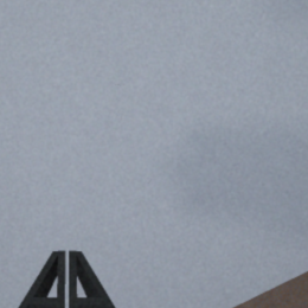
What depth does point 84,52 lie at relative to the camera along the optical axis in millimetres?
267

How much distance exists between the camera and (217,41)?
0.909ft

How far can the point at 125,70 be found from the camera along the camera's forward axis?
0.28 metres

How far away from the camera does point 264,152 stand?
32.7cm

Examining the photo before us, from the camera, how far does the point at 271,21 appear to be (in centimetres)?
27.6

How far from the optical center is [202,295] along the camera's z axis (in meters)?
0.40
